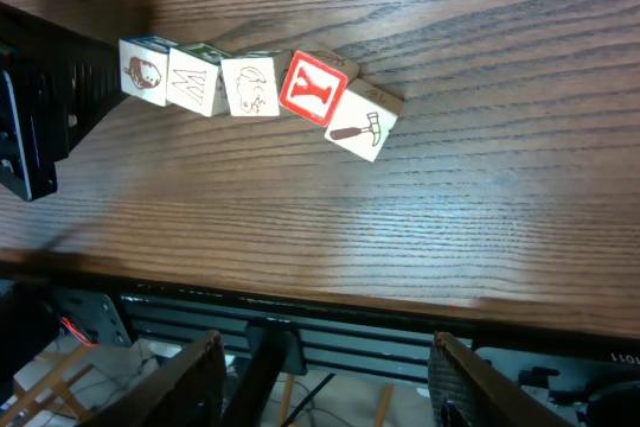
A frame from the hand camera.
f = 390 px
left or right to line up w/ the hammer block near column 369, row 110? Answer in a sentence. Answer: To line up with the hammer block near column 369, row 110, the gripper must shift right.
Forward gap along the gripper's pointing direction between gripper tips and the hammer block near column 369, row 110? Answer in a sentence. Answer: Counting only the direction the gripper points, the hammer block near column 369, row 110 is ahead of the jaw tips by 12.6 centimetres.
